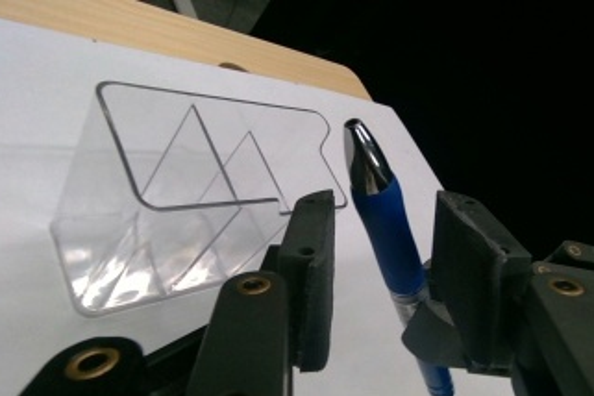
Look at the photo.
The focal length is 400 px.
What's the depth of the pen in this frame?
~0.096 meters

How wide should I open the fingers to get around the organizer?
~0.145 meters

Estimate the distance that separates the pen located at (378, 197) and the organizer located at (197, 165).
~0.174 meters

